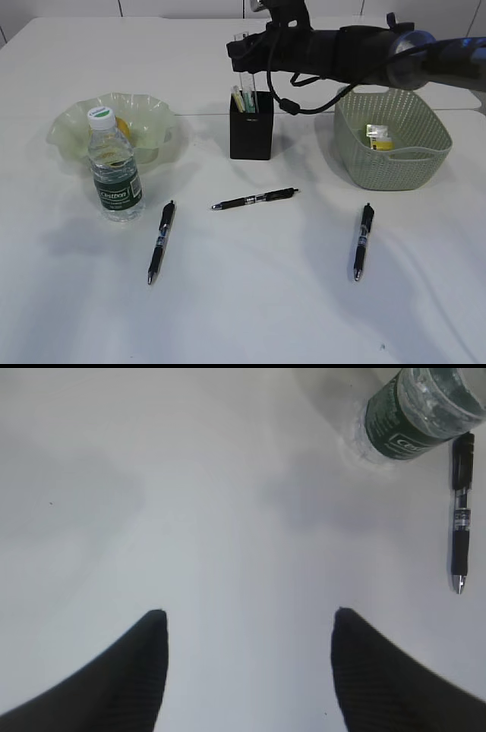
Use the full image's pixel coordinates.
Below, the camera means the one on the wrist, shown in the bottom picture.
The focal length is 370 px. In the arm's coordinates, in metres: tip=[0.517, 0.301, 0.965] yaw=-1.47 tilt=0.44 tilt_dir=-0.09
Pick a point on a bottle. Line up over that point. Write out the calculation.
Bottle: pixel (421, 410)
Where the gripper would land: (227, 590)
Error right in the picture ~ 0.115 m
Error up in the picture ~ 0.118 m
Picture right, in the arm's axes = (cos(yaw), sin(yaw)) = (cos(-1.47), sin(-1.47)) = (0.101, -0.995)
Picture up, in the arm's axes = (-sin(yaw), cos(yaw)) = (0.995, 0.101)
Move = error right * picture right + error up * picture up = 0.115 * (0.101, -0.995) + 0.118 * (0.995, 0.101) = (0.129, -0.103) m
New position = tip + move = (0.517, 0.301) + (0.129, -0.103) = (0.646, 0.198) m
Distance to move = sqrt(0.129**2 + (-0.103)**2) = 0.165 m
Lined up already (within 0.02 m)? 0.165 >= 0.02, so no
